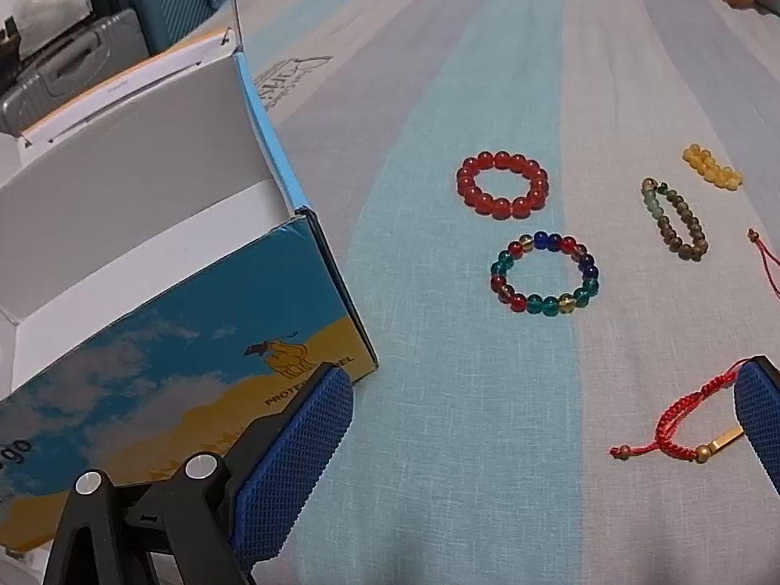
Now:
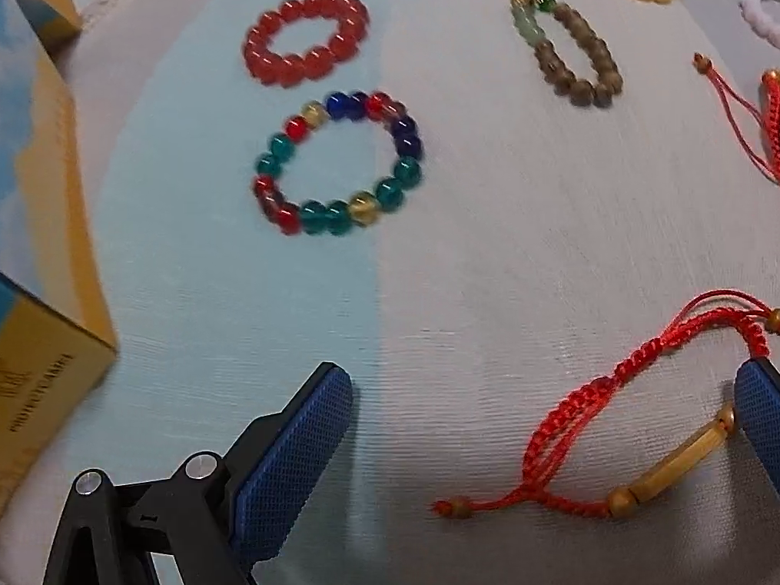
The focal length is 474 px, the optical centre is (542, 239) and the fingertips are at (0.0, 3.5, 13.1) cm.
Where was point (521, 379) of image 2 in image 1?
[655, 393]
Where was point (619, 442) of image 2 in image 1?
[701, 425]
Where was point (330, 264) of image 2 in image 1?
[546, 331]
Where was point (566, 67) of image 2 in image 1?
[676, 235]
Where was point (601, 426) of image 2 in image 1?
[693, 417]
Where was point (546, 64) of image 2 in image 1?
[665, 232]
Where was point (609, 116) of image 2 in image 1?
[699, 266]
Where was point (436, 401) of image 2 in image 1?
[612, 401]
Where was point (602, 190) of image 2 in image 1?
[695, 306]
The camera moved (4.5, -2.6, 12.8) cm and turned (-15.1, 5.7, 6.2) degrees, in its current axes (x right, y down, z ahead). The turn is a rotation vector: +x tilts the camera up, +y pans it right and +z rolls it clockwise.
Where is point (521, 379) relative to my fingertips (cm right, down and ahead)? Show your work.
Match in image 1: (655, 393)
Lens distortion: too large to triangulate
Depth ~ 12.0 cm
Right of the camera ~ -0.5 cm
Down from the camera ~ 3.7 cm
From the fingertips = (right, down, depth) - fingertips = (-0.5, 3.7, 12.0) - (0.0, 3.5, 13.1) = (-0.5, 0.2, -1.1) cm
If I closed now, would that point be between the fingertips? yes
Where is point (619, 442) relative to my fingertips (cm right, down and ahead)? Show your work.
Match in image 1: (701, 425)
Lens distortion: too large to triangulate
Depth ~ 11.2 cm
Right of the camera ~ 2.0 cm
Down from the camera ~ 5.2 cm
From the fingertips = (right, down, depth) - fingertips = (2.0, 5.2, 11.2) - (0.0, 3.5, 13.1) = (2.0, 1.7, -1.9) cm
If I closed now, would that point be between the fingertips? maybe
